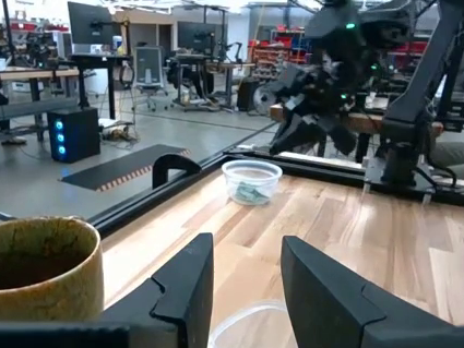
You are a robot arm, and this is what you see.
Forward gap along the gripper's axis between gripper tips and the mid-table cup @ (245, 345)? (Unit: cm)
15 cm
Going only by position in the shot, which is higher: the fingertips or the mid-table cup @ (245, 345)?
the fingertips
